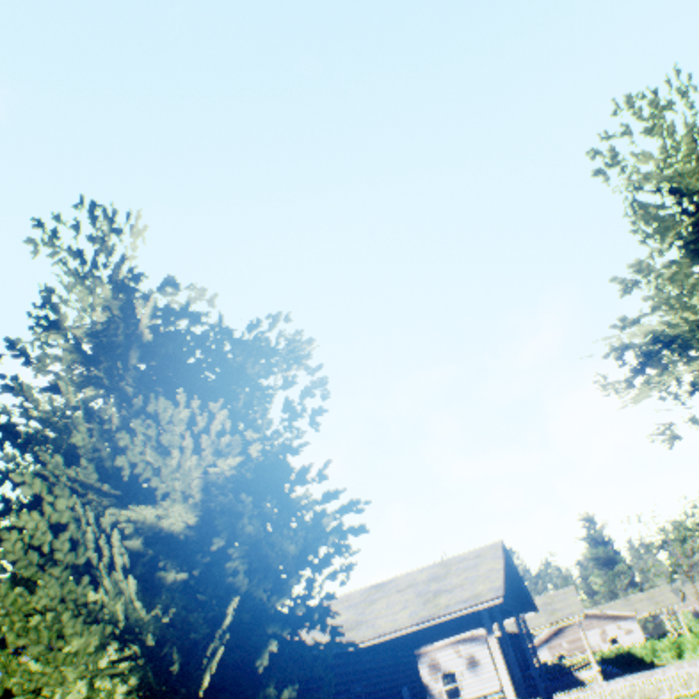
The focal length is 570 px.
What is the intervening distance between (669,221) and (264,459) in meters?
4.31

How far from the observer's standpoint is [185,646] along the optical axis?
4206 mm

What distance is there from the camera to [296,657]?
4.89m

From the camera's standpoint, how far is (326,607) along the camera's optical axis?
534 cm

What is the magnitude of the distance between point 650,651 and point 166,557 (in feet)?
178

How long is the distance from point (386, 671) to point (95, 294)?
1883 cm

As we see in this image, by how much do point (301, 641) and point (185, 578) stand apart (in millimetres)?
1131

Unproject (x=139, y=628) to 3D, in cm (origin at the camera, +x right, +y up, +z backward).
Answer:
(-154, -209, -423)

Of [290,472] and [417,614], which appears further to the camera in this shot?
[417,614]

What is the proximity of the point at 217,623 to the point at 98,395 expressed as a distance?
2.94 meters

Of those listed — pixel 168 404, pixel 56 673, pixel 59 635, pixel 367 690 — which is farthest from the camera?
pixel 367 690

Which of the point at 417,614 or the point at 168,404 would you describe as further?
the point at 417,614

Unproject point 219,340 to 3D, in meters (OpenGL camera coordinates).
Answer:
(-1.43, 0.06, -6.53)

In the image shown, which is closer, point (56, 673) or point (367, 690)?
point (56, 673)

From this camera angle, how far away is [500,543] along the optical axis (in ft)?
62.5

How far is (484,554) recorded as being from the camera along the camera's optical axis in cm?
1846

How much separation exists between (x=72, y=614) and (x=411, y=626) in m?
11.5

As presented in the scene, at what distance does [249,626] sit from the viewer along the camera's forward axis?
4476mm

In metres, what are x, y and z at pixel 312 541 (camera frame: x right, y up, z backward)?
(-0.30, -1.64, -4.73)

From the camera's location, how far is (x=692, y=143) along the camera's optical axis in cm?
481

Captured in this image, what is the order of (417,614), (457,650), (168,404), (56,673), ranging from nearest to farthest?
(56,673) → (168,404) → (417,614) → (457,650)

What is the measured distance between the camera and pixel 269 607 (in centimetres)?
457

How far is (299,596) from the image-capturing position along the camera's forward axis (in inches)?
178
